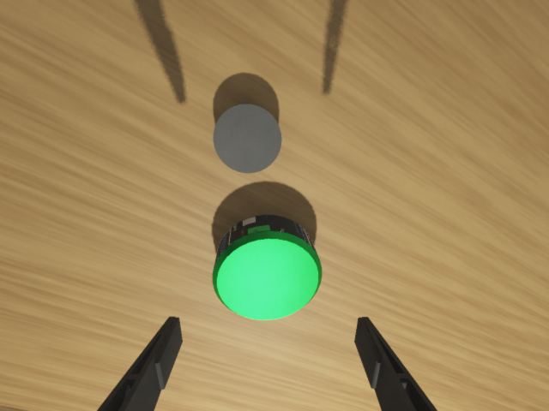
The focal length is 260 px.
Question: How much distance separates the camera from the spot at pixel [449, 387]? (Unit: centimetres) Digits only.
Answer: 33.5

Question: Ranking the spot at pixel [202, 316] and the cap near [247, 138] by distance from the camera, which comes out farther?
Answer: spot at pixel [202, 316]

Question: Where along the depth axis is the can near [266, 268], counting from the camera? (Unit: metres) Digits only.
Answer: 0.190

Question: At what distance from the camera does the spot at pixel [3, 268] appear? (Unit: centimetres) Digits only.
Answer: 20.9

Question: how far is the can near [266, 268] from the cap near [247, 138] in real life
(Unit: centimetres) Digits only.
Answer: 9.4

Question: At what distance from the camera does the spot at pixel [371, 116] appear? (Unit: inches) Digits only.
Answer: 7.3

